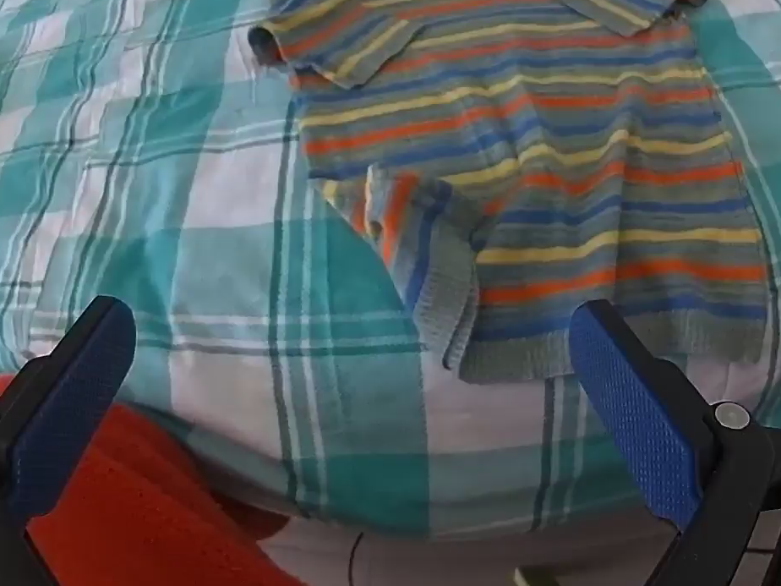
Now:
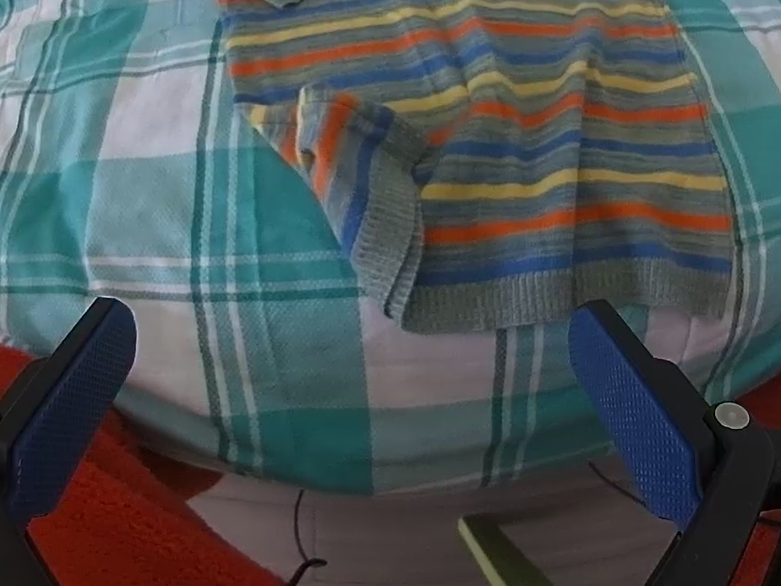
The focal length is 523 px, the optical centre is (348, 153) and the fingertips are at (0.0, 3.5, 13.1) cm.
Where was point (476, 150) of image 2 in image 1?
[526, 217]
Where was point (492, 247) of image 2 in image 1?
[540, 304]
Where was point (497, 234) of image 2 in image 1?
[545, 293]
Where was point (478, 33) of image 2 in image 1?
[528, 108]
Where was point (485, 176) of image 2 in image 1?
[534, 241]
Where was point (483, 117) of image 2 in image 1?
[533, 187]
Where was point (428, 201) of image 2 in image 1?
[483, 265]
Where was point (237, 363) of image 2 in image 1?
[308, 412]
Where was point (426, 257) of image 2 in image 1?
[480, 315]
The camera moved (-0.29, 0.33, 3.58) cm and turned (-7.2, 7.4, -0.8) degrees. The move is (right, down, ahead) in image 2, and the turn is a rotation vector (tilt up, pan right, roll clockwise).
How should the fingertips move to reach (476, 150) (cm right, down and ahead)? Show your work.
Same point in image 1: (526, 217)
Lens distortion: too large to triangulate
Depth by eye ≈ 29.3 cm
Right of the camera = (x − centre x) × depth ÷ focal length = (476 − 348) × 29.3 ÷ 523 = 7.2 cm
Down from the camera = (y − centre y) × depth ÷ focal length = (150 − 153) × 29.3 ÷ 523 = -0.2 cm
Offset = (right, down, depth) − fingertips = (7.2, -0.2, 29.3) − (0.0, 3.5, 13.1) = (7.2, -3.7, 16.2) cm
Between the fingers? no
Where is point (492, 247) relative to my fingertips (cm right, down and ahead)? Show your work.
Same point in image 1: (540, 304)
Lens distortion: too large to triangulate
Depth by eye ≈ 27.4 cm
Right of the camera ≈ 7.8 cm
Down from the camera ≈ 5.1 cm
Offset = (right, down, depth) − fingertips = (7.8, 5.1, 27.4) − (0.0, 3.5, 13.1) = (7.8, 1.6, 14.3) cm
Between the fingers? no
